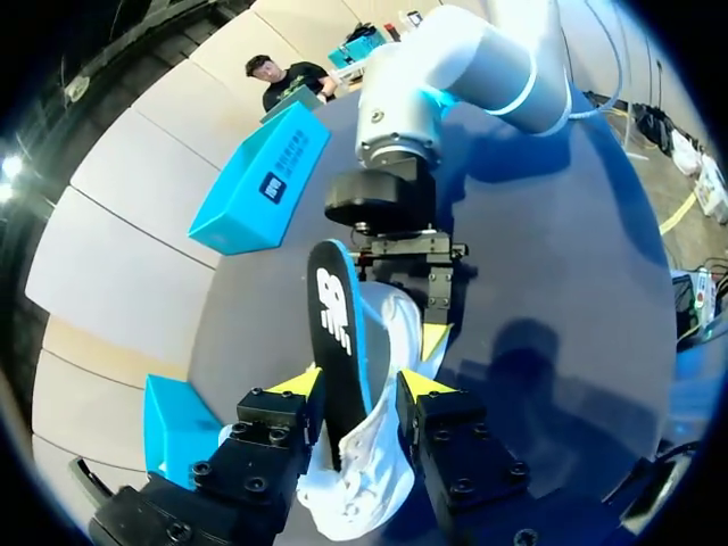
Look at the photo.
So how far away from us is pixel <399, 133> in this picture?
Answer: approx. 19.1 cm
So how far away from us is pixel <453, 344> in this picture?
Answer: approx. 22.7 cm
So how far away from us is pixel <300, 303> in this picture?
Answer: approx. 37.2 cm
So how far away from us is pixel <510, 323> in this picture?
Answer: approx. 20.2 cm
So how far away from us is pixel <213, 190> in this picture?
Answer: approx. 58.5 cm
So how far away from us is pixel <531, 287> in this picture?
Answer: approx. 20.1 cm
